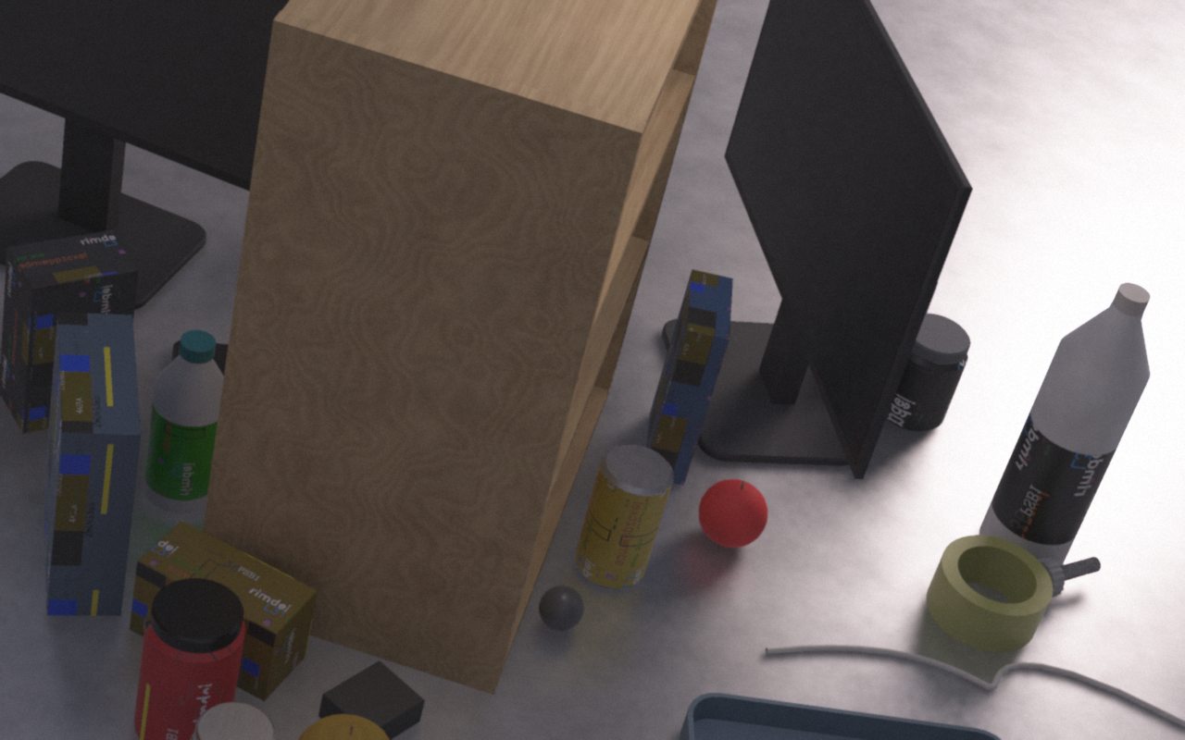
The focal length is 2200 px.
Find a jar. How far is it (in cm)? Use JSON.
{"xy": [188, 657], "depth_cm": 165.6}
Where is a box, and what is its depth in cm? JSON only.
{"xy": [36, 304], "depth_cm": 189.6}
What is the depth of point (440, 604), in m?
1.81
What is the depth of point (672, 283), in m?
2.38
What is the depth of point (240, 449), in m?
1.76
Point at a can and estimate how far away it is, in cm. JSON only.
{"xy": [623, 516], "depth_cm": 192.8}
